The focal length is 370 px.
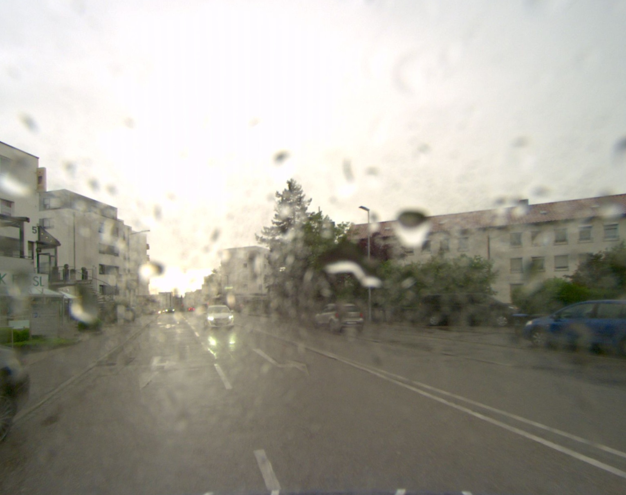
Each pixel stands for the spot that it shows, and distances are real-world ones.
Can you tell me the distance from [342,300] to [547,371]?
72.5ft

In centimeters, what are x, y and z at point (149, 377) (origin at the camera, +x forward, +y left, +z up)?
(811, 390, -306)

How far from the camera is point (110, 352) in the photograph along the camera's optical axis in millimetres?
12846

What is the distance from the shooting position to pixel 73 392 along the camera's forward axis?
22.0 ft

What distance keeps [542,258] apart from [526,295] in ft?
66.6

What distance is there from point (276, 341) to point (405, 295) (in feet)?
46.3

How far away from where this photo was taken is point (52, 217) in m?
45.9

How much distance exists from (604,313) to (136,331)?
21517 millimetres

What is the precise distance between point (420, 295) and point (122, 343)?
19.0 meters

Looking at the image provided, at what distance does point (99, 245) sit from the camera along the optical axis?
4817 centimetres

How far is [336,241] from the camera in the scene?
37048 mm

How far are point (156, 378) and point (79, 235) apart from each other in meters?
46.7

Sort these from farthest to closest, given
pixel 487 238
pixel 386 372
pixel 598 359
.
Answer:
pixel 487 238
pixel 598 359
pixel 386 372

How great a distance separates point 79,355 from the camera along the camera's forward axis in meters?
11.8

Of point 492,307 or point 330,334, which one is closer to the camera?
point 330,334

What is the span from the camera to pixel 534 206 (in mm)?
44849

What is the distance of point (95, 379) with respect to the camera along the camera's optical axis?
7.91 metres

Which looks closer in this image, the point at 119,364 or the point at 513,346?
the point at 119,364

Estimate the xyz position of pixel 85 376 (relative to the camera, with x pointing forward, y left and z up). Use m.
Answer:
(8.40, 5.68, -3.18)

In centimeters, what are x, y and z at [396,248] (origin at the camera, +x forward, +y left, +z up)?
(4575, -954, -45)

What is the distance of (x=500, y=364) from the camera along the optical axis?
9870 millimetres

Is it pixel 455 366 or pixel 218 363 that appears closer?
pixel 455 366

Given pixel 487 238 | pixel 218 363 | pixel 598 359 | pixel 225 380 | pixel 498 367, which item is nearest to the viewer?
pixel 225 380
